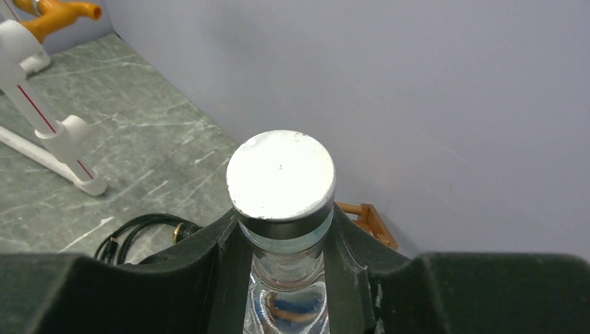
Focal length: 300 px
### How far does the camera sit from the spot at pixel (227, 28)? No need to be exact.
0.48 m

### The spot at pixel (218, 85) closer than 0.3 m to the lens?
No

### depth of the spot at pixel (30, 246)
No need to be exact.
0.49 m

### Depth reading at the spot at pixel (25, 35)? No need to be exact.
0.33 m

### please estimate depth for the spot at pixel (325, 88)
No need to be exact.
0.40 m

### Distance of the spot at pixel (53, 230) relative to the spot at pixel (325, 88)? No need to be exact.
0.51 m

